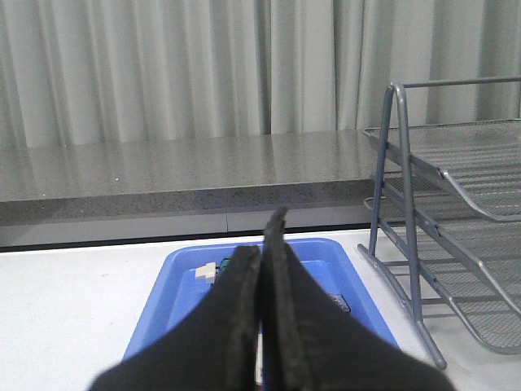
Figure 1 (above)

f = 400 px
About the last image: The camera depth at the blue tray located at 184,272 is 23.4 inches.
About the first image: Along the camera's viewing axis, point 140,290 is 22.4 inches out.
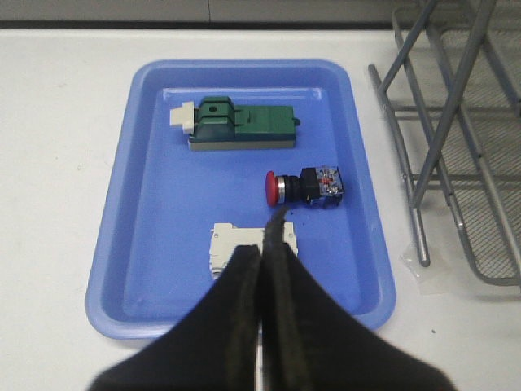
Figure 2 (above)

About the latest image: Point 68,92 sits 19.9 inches from the camera.
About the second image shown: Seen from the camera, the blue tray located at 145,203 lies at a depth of 16.4 inches.
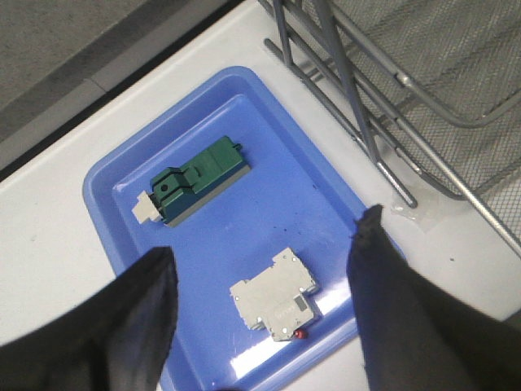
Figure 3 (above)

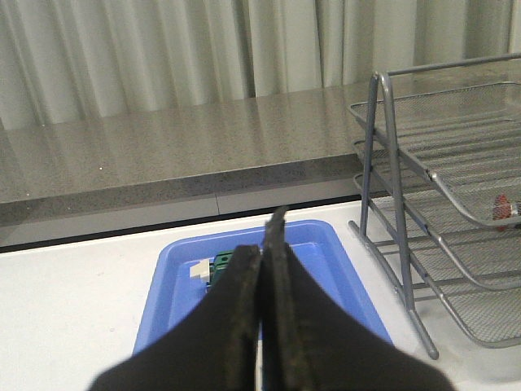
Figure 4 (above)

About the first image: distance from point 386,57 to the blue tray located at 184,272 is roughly 38.4 inches
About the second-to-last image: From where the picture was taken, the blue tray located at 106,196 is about 19.7 inches away.
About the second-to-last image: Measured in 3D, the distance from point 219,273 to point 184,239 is 2.3 inches.
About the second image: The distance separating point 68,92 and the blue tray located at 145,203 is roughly 8.0 inches.
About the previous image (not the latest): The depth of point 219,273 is 17.1 inches.
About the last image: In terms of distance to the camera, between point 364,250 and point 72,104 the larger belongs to point 72,104.
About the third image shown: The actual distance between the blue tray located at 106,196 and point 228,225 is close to 6.6 inches.
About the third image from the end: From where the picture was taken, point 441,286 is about 14.9 inches away.
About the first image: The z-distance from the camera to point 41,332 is 19.2 inches.
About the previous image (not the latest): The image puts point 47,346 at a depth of 2.6 inches.
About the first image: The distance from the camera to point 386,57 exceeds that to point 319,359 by 46.8 inches.
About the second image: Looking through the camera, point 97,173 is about 17.3 inches away.
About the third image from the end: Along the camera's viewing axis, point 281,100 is 19.8 inches out.
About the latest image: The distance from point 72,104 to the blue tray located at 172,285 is 34.8 inches.
